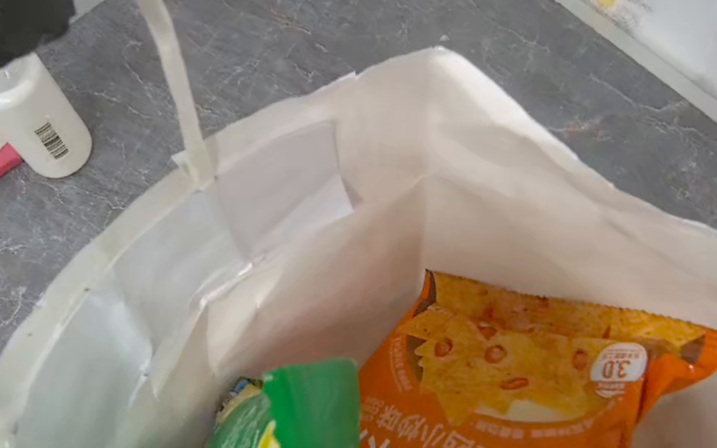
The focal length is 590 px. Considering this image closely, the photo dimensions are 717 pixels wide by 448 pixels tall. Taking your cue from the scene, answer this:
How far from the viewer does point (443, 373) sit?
0.205 meters

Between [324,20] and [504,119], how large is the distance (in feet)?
1.255

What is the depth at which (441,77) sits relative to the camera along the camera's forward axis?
161mm

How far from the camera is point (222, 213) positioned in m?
0.164

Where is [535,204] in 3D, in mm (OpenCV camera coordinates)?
(53, -5, 183)

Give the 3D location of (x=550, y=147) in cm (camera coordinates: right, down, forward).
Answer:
(5.0, -1.8, 16.1)

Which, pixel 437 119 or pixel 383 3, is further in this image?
pixel 383 3

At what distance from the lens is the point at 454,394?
0.644 ft

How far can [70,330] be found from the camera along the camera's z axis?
5.54 inches

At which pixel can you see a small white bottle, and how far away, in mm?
(31, 117), 388 mm

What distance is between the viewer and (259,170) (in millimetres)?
162

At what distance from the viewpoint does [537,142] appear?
0.161m

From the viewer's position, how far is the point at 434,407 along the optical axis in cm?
19.4

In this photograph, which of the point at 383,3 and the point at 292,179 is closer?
the point at 292,179

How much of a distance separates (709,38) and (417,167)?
41.3cm

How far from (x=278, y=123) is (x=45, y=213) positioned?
346 mm

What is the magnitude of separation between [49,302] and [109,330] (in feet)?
0.053
